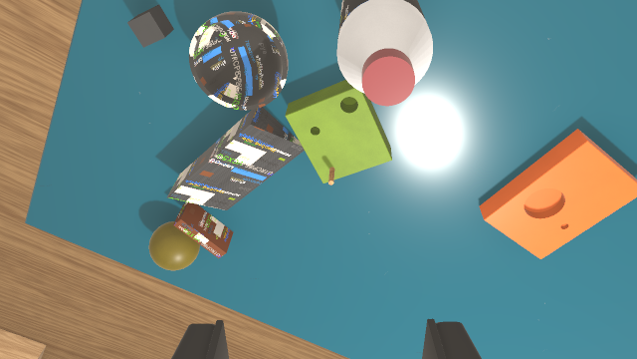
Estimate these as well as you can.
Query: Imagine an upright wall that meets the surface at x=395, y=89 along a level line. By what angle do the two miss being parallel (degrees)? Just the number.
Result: 90
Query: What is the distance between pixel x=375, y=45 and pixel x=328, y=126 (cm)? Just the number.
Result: 16
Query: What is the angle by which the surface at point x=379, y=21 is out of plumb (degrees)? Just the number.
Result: 31
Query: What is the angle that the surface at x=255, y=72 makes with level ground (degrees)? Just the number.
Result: 45
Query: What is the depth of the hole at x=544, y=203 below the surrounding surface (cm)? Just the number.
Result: 1
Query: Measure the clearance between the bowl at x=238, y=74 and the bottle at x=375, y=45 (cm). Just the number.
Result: 5
